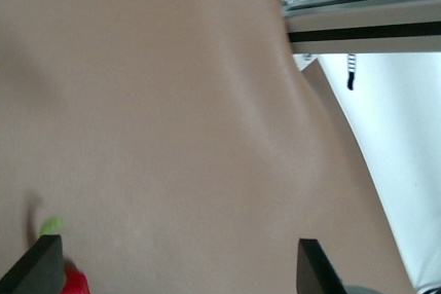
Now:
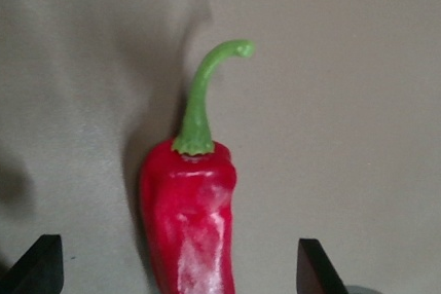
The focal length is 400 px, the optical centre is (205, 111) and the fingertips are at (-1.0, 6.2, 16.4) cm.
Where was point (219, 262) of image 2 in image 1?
out of view
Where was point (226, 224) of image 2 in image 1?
out of view
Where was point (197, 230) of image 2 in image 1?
out of view
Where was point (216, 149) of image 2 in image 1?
[69, 277]
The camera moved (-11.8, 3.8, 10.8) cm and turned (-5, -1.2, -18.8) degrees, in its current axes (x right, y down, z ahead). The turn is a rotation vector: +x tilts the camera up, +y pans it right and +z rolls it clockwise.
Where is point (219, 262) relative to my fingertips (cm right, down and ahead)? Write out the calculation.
Match in image 1: out of view, so can't triangulate
Depth ≈ 17.9 cm
Right of the camera = (x - centre x) × depth / focal length = (219 - 205) × 17.9 / 400 = 0.6 cm
Down from the camera = (y - centre y) × depth / focal length = (262 - 111) × 17.9 / 400 = 6.8 cm
Offset = (right, down, depth) - fingertips = (0.6, 6.8, 17.9) - (-1.0, 6.2, 16.4) = (1.6, 0.6, 1.5) cm
If I closed now, would that point be between the fingertips? maybe
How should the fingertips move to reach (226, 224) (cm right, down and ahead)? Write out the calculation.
Match in image 1: out of view, so can't triangulate
Depth ≈ 17.6 cm
Right of the camera = (x - centre x) × depth / focal length = (226 - 205) × 17.6 / 400 = 0.9 cm
Down from the camera = (y - centre y) × depth / focal length = (224 - 111) × 17.6 / 400 = 5.0 cm
Offset = (right, down, depth) - fingertips = (0.9, 5.0, 17.6) - (-1.0, 6.2, 16.4) = (1.9, -1.2, 1.2) cm
If I closed now, would that point be between the fingertips? maybe
